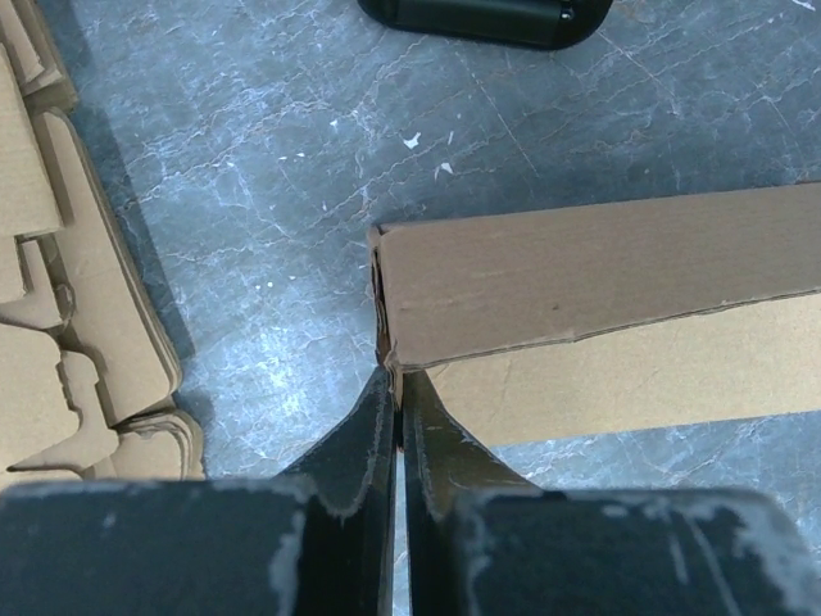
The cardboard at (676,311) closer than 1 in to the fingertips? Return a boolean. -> false
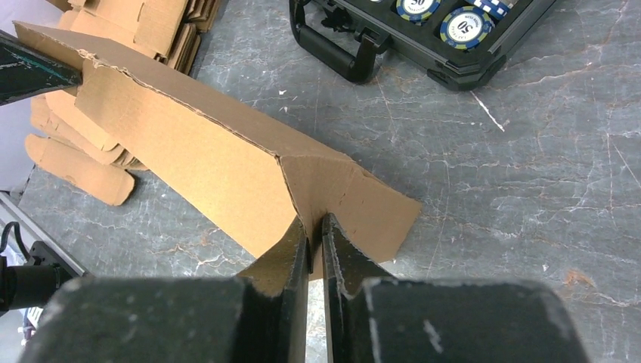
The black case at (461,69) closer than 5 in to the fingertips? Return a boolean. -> false
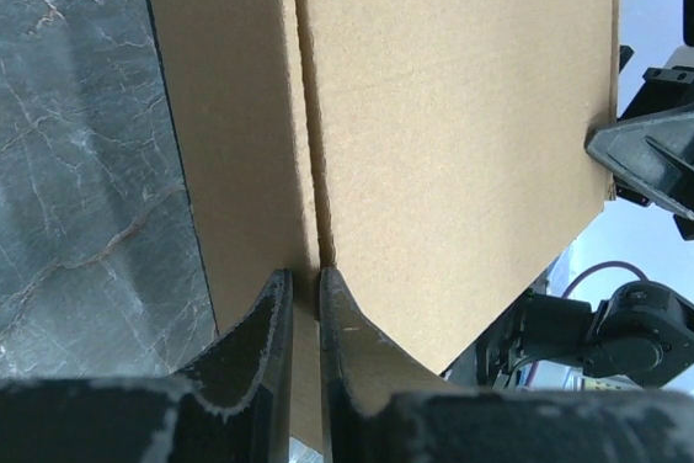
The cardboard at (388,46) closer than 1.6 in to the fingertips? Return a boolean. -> false
